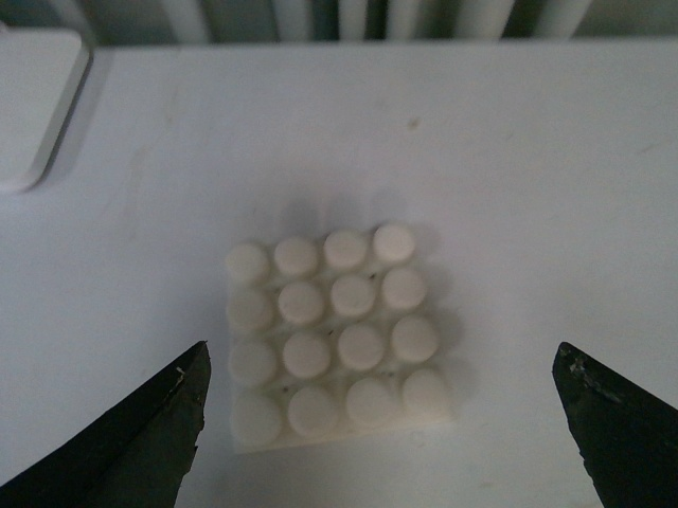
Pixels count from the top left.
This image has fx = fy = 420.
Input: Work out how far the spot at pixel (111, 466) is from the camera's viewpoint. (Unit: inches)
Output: 2.5 inches
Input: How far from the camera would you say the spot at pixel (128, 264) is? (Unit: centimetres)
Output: 27.7 centimetres
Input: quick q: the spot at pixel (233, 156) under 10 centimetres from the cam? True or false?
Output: false
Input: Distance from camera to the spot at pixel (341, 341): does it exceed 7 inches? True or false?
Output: true
